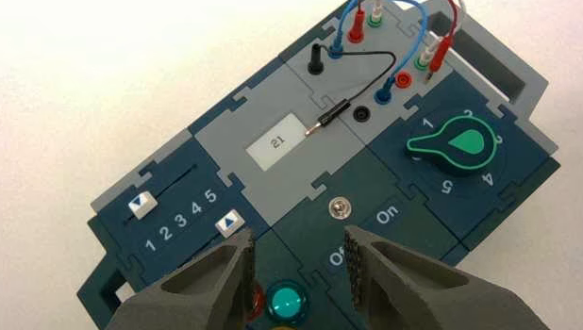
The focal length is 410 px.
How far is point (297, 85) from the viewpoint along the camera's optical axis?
34.6cm

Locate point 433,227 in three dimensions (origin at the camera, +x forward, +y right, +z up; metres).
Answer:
(0.309, 0.106, -0.047)

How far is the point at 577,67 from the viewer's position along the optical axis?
1.437ft

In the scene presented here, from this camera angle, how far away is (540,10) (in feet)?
1.50

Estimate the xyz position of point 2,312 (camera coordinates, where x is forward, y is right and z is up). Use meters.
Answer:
(0.377, -0.280, -0.143)

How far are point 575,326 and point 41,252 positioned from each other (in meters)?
0.50

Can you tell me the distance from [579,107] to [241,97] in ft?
1.12

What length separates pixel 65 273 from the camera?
15.08 inches

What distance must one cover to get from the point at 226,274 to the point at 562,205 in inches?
16.03

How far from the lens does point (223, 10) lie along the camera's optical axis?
1.492 feet

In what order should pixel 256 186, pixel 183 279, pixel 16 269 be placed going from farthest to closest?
pixel 16 269, pixel 256 186, pixel 183 279

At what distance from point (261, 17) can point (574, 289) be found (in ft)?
1.34

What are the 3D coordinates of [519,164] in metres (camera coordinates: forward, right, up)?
(0.321, 0.175, 0.000)

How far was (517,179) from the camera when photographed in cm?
31.8

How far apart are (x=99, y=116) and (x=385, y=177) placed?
299 millimetres

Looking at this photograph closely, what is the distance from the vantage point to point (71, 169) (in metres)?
0.41

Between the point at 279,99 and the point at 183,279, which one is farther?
the point at 279,99

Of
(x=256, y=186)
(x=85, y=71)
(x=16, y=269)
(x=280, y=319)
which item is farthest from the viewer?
(x=85, y=71)

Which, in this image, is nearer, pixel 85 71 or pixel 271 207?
pixel 271 207

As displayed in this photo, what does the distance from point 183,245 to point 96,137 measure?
183 millimetres

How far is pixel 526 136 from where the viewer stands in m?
0.33

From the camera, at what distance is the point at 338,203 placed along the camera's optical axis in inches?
12.45

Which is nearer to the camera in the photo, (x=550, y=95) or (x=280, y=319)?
(x=280, y=319)
